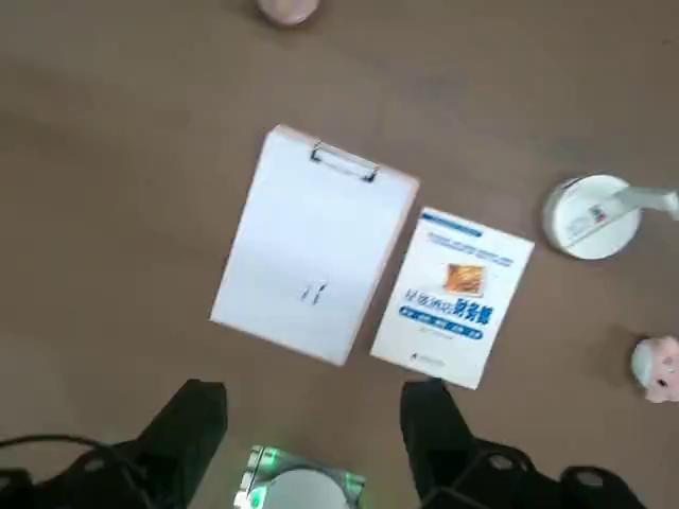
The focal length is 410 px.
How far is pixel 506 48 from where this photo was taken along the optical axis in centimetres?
55.6

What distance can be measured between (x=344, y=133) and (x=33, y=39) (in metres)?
0.45

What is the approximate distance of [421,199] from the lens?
1.961 ft

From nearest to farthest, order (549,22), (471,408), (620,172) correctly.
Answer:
1. (549,22)
2. (620,172)
3. (471,408)

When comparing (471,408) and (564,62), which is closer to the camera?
(564,62)

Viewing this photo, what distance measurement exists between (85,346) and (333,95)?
55.0cm

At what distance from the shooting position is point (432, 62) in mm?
561

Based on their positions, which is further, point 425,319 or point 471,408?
point 471,408

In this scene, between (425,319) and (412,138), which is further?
(425,319)

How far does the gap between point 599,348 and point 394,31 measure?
566 mm

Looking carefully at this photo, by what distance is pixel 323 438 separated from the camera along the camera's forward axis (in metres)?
0.68

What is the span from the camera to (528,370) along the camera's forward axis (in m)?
0.65

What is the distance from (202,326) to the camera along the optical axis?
0.64m

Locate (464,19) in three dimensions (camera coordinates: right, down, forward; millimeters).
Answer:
(164, -324, 550)

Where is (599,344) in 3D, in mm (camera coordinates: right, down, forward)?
(401, 133, 635)

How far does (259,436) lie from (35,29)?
0.69 metres

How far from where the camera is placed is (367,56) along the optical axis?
56.2 centimetres

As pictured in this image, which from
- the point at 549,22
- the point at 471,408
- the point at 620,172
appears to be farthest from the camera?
the point at 471,408

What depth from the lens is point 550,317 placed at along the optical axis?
62.8 cm

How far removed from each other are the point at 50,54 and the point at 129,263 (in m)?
0.31

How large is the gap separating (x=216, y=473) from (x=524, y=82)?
77.9 cm

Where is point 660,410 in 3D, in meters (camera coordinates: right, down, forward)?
(0.512, 0.245, 0.656)

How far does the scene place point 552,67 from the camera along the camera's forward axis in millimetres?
560
